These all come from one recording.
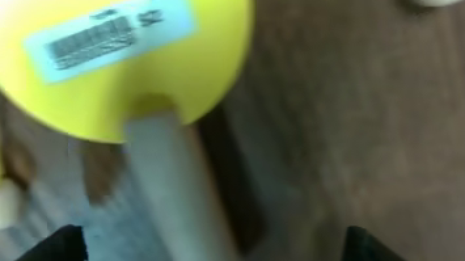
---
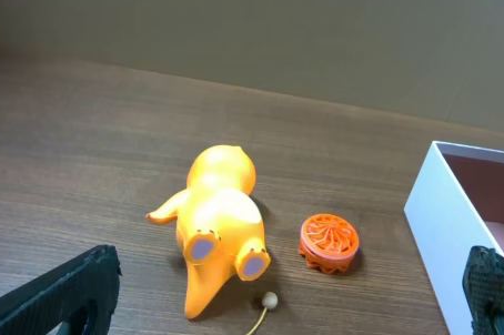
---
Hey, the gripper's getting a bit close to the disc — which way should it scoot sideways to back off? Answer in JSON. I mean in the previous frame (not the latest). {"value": "right"}
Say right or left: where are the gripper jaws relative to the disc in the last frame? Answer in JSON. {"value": "left"}
